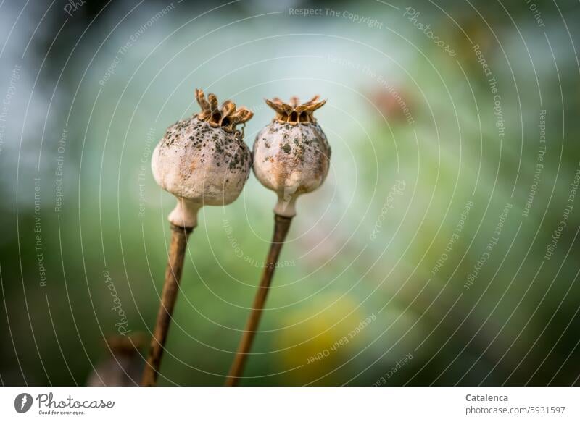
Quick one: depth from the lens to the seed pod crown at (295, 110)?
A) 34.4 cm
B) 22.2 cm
B

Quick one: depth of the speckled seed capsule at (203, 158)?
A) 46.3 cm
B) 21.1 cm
B

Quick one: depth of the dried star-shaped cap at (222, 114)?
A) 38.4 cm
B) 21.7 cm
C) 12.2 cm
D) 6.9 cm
B

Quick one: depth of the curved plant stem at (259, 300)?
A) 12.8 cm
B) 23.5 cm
B

